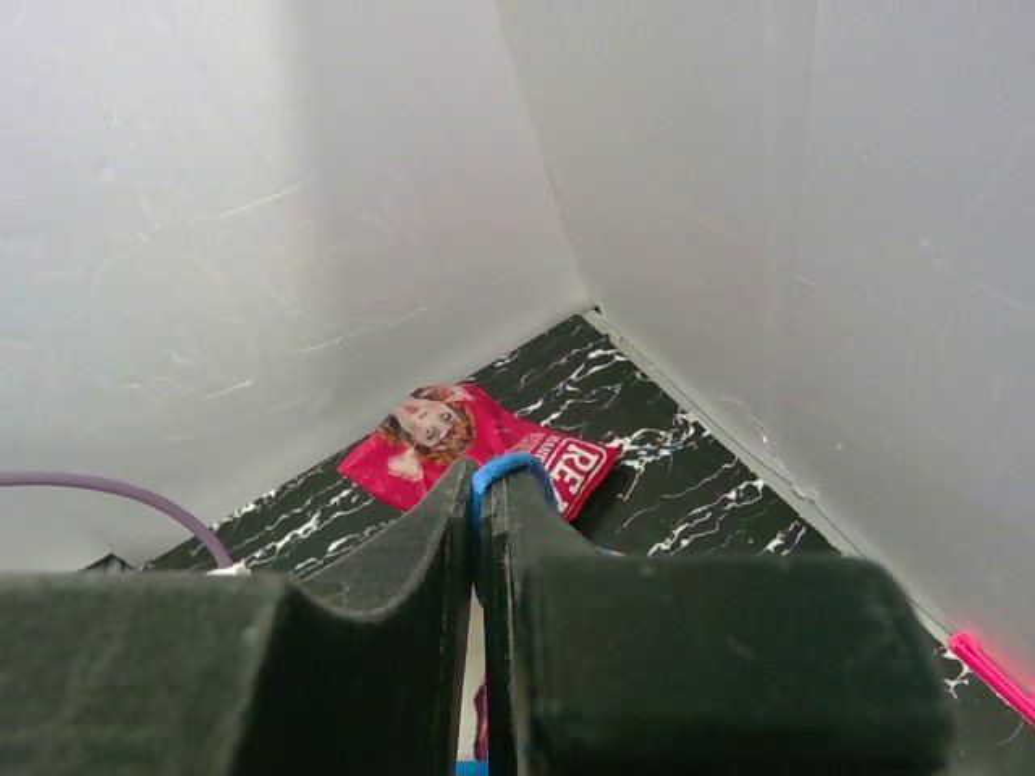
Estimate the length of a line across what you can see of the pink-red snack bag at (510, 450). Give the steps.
Physical size ≈ 26.4 cm
Endpoints: (363, 441), (614, 458)
Size in the image = √((614 - 363)² + (458 - 441)²) = 252 px
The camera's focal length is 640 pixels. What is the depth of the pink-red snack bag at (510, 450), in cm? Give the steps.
Distance from the camera = focal length × physical size / size in the image = 640 × 26.4 / 252 = 67.0 cm
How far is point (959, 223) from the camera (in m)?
0.328
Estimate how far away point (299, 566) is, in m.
0.733
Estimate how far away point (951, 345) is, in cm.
37.0
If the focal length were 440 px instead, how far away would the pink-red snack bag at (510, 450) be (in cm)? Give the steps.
Distance from the camera = focal length × physical size / size in the image = 440 × 26.4 / 252 = 46.1 cm
